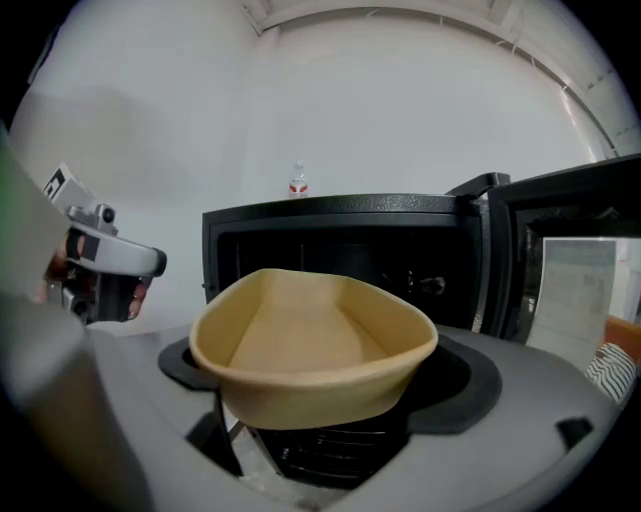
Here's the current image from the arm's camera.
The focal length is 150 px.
Find the depth of the black mini fridge at (331, 215).
1. 15.5 cm
2. 29.1 cm
3. 8.3 cm
4. 54.8 cm
-> 1.
Identify whichever of the spot at (421, 141) and the spot at (212, 197) lies farther from the camera.
1. the spot at (421, 141)
2. the spot at (212, 197)
-> 2.
How far off is the spot at (370, 157) from the black mini fridge at (331, 215)?
1. 76.7 cm
2. 44.9 cm
-> 2.
